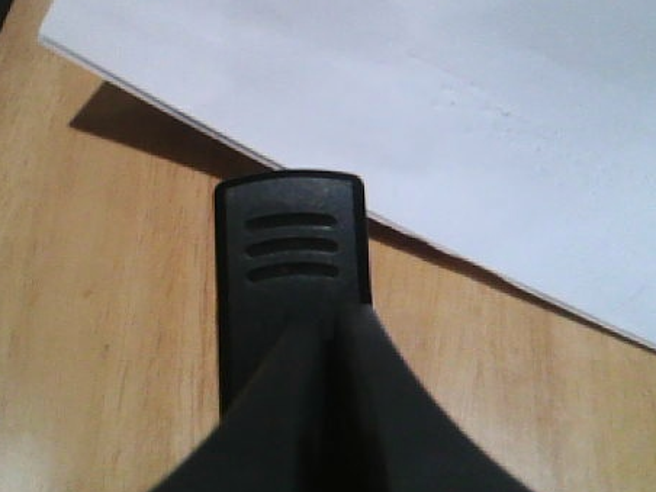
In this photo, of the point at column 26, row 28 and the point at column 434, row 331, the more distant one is the point at column 26, row 28.
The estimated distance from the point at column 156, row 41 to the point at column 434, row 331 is 13.1 centimeters.
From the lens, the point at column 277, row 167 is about 23.6 centimeters away.
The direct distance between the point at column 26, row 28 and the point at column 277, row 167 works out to 12.9 centimeters.
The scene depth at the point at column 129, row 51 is 22.9 centimeters.
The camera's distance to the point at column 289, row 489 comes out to 7.0 centimeters.
